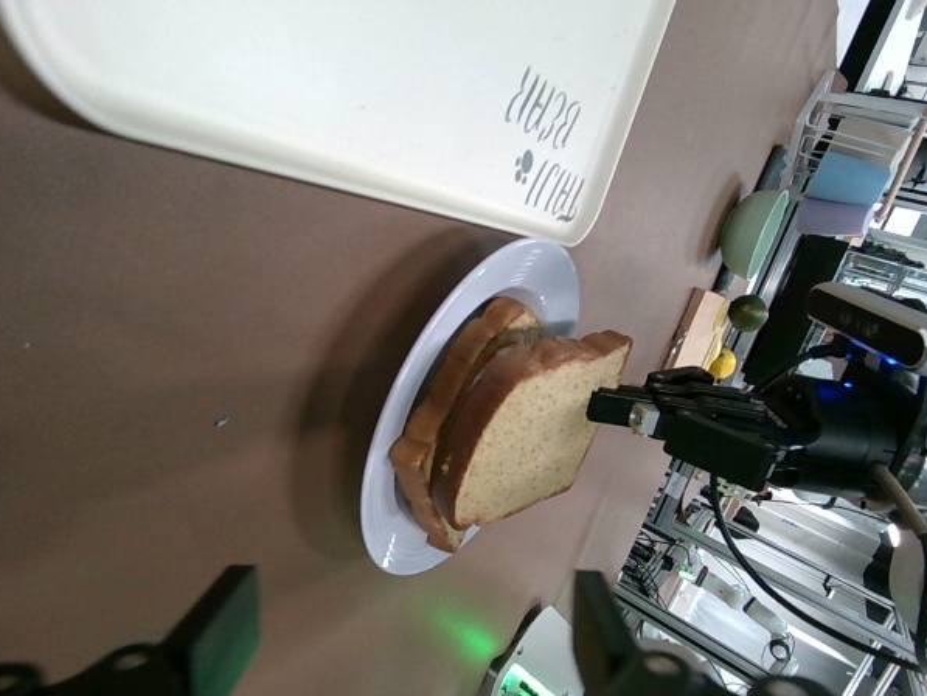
> how should the end effector move to reach the plate at (533, 271), relative to itself
Don't use digits.
two inches to the right, then four inches up, then eight inches forward
> how should the end effector move to reach the slice at (513, 451), relative to itself
Don't use digits.
two inches to the right, then zero inches up, then seven inches forward
